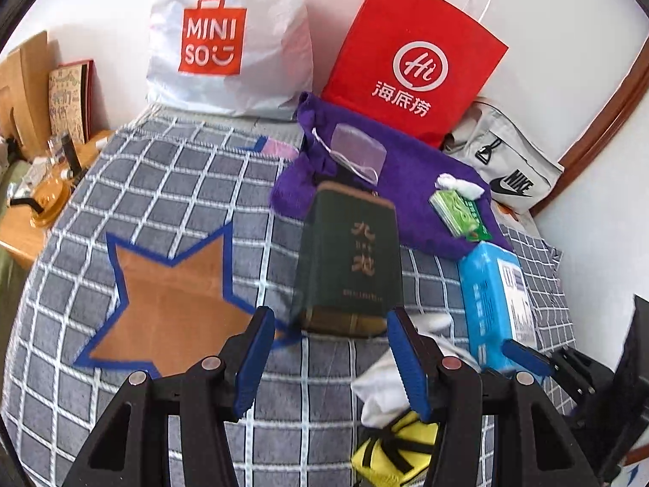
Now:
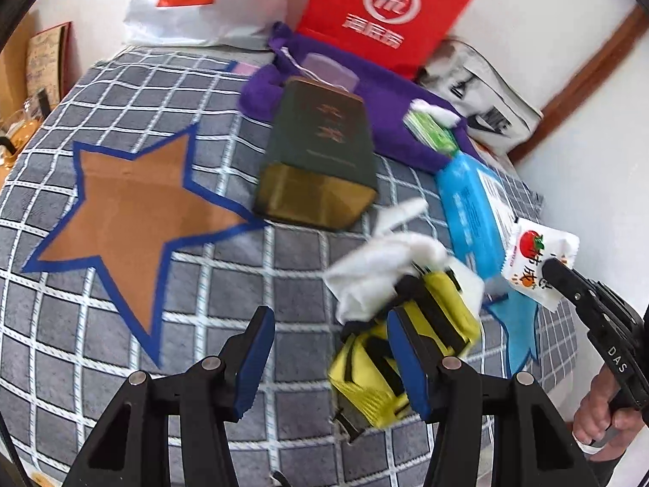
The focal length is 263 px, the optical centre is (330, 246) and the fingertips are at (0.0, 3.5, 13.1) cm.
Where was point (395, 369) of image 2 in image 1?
[404, 457]
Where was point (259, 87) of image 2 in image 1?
[291, 188]
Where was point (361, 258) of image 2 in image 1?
[384, 374]
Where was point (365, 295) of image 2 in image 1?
[385, 403]
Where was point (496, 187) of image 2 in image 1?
[513, 273]
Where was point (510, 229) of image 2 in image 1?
[522, 316]
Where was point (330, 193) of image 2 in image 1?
[360, 318]
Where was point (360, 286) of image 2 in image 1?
[381, 393]
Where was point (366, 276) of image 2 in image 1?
[386, 387]
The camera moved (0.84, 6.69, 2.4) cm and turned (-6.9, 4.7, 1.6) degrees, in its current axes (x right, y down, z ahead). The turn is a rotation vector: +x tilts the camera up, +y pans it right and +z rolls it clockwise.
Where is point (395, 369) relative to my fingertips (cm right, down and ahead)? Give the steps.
In image 1: (404, 457)
Lens distortion: too large to triangulate
Estimated depth ~ 14.8 cm
Right of the camera ~ 4.0 cm
Down from the camera ~ 7.7 cm
From the fingertips = (right, down, depth) - fingertips = (4.0, 7.7, 14.8) - (0.0, 3.5, 13.1) = (4.0, 4.2, 1.7) cm
Between the fingers? no
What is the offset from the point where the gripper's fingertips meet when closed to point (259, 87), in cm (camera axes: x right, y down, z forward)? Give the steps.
In image 1: (291, 188)
Lens distortion: too large to triangulate
Estimated depth ~ 21.0 cm
Right of the camera ~ -6.8 cm
Down from the camera ~ -15.1 cm
From the fingertips = (right, down, depth) - fingertips = (-6.8, -15.1, 21.0) - (0.0, 3.5, 13.1) = (-6.8, -18.6, 7.9) cm
Between the fingers? no
